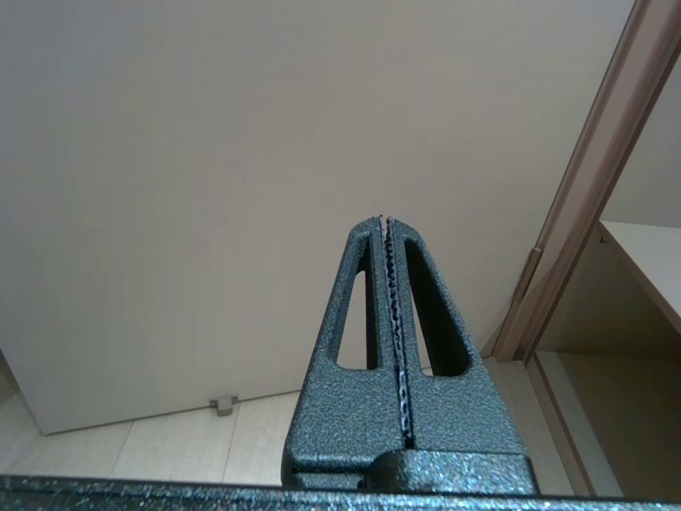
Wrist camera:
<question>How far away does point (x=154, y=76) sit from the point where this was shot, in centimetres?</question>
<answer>52.5</answer>
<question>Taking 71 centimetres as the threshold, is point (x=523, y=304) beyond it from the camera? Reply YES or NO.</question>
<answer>YES.</answer>
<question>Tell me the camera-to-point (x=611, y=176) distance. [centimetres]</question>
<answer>73.1</answer>
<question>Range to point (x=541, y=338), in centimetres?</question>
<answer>98.5</answer>
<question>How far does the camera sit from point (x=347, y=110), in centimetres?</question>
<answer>61.2</answer>
